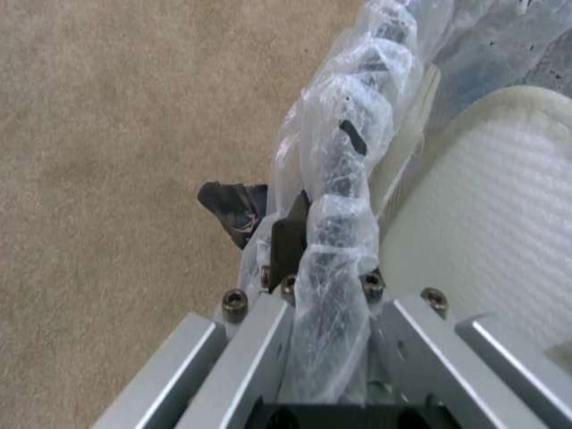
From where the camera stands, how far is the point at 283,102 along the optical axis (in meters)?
0.506

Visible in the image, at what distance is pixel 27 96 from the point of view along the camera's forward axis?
38.0 cm

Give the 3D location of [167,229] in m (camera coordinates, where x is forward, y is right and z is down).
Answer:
(0.380, -0.155, 0.012)

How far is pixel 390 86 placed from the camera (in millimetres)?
119

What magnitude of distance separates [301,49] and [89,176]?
1.313 ft

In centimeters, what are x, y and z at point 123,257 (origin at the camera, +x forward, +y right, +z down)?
(35.4, -19.8, 3.7)

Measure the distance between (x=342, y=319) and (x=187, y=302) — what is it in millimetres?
304

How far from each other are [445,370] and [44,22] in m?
0.584

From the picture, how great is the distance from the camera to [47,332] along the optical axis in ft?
1.017

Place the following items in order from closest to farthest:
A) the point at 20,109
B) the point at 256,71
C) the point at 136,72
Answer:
the point at 20,109, the point at 136,72, the point at 256,71

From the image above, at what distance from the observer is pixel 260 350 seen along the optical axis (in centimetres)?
7.3

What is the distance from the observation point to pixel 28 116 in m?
0.372

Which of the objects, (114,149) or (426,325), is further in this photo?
(114,149)

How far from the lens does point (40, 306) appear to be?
31.5cm

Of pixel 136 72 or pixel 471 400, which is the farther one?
pixel 136 72

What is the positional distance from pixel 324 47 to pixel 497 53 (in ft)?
1.571

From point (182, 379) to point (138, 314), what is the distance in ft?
1.028

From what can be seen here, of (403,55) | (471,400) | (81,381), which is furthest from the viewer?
(81,381)

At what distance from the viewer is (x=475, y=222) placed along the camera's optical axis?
0.138 m

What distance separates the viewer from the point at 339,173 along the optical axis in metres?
0.112

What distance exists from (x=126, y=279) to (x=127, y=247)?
3.1 cm

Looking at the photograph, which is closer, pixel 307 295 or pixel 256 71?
pixel 307 295

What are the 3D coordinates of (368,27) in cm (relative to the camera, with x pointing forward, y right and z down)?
(12.9, 3.7, -6.3)
